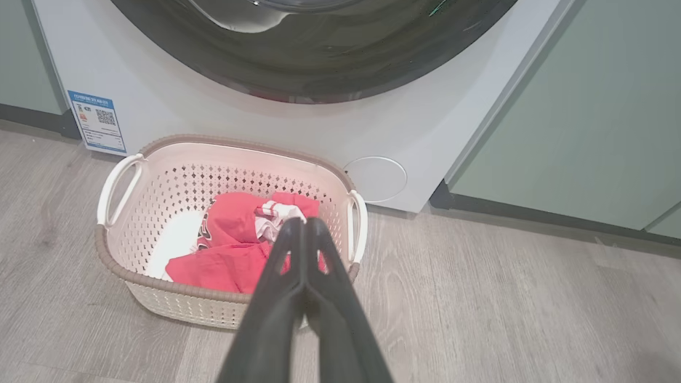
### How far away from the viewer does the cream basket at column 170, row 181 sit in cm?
52.7

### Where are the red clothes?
The red clothes are in the basket on the floor.

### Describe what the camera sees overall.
A plastic basket holding some red and white clothes sits on a grey wood-look floor in front of a white front-loading machine with a dark round door. Pale green cabinet panels stand on either side of the machine. The dark gripper reaches in from the bottom of the view.

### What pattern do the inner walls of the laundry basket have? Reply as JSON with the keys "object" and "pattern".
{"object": "laundry basket", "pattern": "rows of small holes"}

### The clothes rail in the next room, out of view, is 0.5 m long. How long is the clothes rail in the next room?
0.5 m

